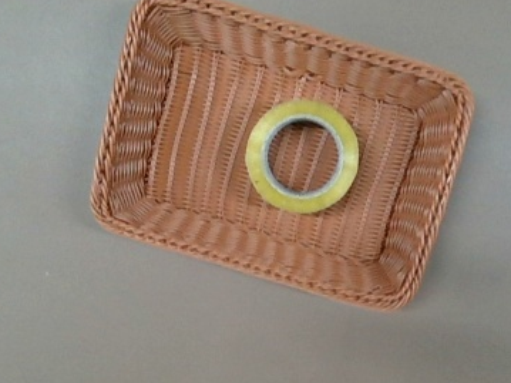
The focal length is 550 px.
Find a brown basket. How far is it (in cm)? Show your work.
Pixel: (208, 63)
Edge pixels: (111, 100), (445, 199)
Apparent span = √((445 − 111)² + (199 − 100)²) = 348 px
Actual span ≈ 34.3 cm
Depth = focal length × actual span ÷ apparent span = 550 × 34.3 ÷ 348 = 54.2 cm
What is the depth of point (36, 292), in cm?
63.3
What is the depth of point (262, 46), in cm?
55.7
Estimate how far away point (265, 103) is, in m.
0.592
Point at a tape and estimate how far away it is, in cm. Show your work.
Pixel: (291, 113)
Edge pixels: (245, 156), (357, 156)
Apparent span = 357 − 245 = 112 px
Actual span ≈ 11.2 cm
Depth = focal length × actual span ÷ apparent span = 550 × 11.2 ÷ 112 = 55.0 cm
